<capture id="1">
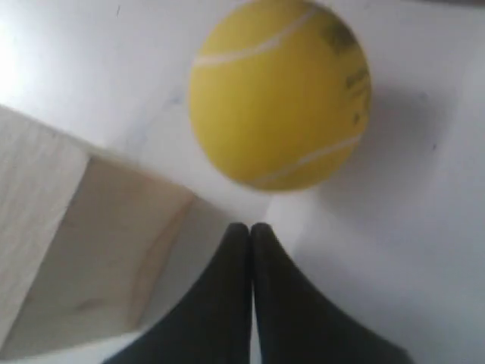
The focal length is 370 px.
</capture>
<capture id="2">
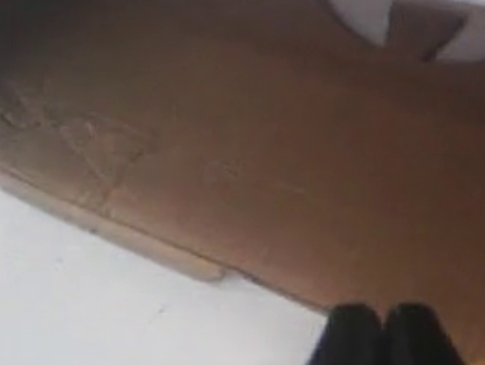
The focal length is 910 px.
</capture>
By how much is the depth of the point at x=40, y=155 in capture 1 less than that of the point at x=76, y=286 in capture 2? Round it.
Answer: 11 cm
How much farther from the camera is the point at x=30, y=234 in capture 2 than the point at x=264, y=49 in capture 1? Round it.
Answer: 14 cm
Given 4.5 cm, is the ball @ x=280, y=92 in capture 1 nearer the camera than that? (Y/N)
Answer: N
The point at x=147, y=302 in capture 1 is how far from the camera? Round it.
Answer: 16 cm
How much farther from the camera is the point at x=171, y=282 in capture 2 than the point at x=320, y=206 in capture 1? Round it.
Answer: 7 cm
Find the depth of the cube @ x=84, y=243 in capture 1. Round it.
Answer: 12 cm
